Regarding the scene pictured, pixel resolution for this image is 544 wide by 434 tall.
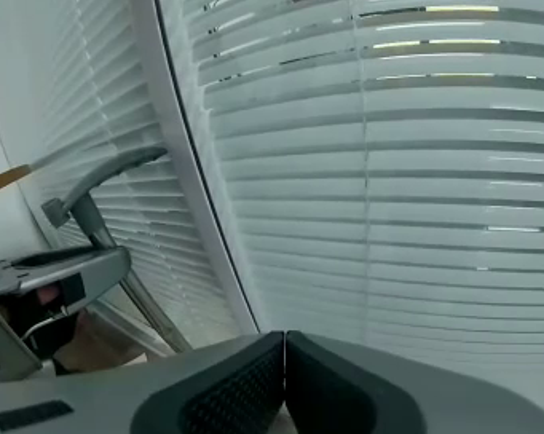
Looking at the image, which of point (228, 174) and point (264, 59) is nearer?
point (264, 59)

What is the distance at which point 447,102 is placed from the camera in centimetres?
13.4

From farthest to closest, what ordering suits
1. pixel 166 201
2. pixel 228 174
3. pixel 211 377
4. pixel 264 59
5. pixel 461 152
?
pixel 166 201 > pixel 228 174 > pixel 264 59 > pixel 461 152 > pixel 211 377

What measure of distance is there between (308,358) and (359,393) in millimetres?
27

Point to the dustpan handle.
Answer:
(115, 168)

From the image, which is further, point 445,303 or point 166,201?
point 166,201

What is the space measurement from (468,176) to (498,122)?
0.150 feet

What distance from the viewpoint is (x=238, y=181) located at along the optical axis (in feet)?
0.811

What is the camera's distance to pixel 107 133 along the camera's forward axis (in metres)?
0.308

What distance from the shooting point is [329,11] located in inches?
5.49

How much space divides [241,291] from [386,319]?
0.604 ft

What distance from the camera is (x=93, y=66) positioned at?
0.855 feet

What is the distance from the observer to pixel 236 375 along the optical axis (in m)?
0.072

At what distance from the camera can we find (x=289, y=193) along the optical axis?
0.228 m

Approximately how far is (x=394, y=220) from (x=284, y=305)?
0.182 metres

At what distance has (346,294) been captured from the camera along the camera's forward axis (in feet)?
0.826

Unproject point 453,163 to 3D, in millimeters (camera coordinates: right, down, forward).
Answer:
(135, -41, 150)

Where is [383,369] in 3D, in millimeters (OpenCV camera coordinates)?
(37, 52, 68)
